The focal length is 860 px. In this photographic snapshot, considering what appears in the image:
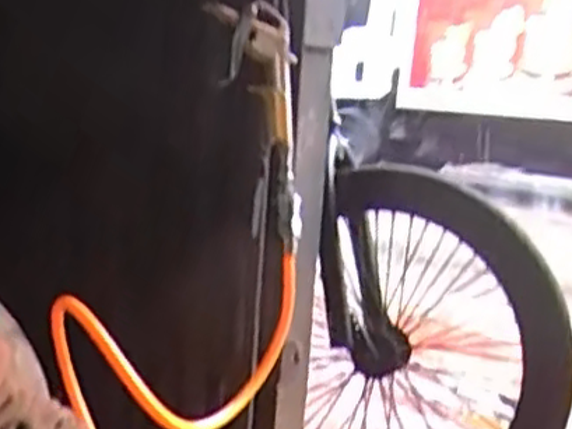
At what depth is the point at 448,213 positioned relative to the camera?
1073 millimetres

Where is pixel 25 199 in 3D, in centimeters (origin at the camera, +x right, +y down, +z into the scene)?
(-28.1, -1.7, 91.6)

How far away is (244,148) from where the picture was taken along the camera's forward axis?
2.472ft

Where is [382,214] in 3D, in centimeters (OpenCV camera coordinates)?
(12.6, 0.0, 112.4)

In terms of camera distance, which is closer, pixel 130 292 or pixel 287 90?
pixel 287 90

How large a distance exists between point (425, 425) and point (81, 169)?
555 millimetres

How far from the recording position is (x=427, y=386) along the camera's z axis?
1.10 m

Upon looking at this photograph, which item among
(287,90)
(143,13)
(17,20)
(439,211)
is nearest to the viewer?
(287,90)

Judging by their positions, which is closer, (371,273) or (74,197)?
(74,197)

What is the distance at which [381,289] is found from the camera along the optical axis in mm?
1164

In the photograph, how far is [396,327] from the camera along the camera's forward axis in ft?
3.69

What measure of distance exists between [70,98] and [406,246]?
19.21 inches

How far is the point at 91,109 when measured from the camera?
860 mm

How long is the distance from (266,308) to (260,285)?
21mm

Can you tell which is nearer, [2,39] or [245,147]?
[245,147]

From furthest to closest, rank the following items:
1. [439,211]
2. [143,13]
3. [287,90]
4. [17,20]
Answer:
[439,211] > [17,20] > [143,13] > [287,90]

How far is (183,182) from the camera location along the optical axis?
818mm

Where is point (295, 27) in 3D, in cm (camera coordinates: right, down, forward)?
(0.8, -16.3, 75.1)

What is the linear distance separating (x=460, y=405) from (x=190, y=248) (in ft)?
1.50

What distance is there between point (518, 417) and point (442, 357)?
4.53 inches

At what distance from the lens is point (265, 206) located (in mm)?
737

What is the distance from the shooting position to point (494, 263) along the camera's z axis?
1076 millimetres

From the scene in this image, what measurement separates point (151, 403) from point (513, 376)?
0.61 m
